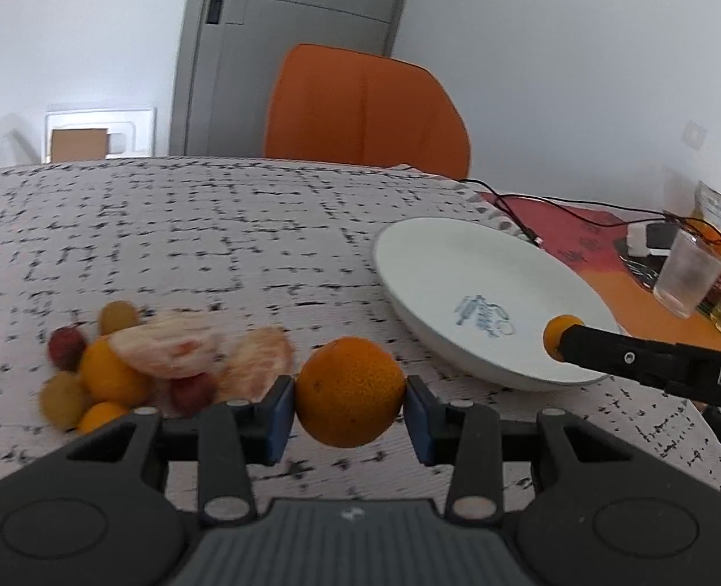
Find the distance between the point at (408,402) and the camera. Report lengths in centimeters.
12.9 centimetres.
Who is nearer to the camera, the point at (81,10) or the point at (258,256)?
The point at (258,256).
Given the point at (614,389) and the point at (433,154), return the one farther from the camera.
The point at (433,154).
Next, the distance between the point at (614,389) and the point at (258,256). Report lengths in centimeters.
29.9 centimetres.
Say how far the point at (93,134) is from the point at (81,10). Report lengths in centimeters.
50.3 centimetres.
